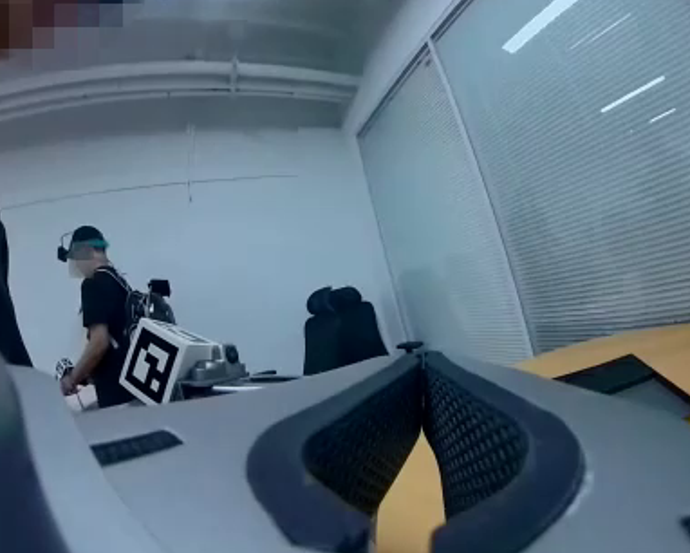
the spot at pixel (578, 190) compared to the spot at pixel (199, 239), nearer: The spot at pixel (578, 190).
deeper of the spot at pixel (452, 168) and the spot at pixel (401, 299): The spot at pixel (401, 299).
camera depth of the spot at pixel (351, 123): 2.10 m.
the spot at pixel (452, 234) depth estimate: 1.35 m.
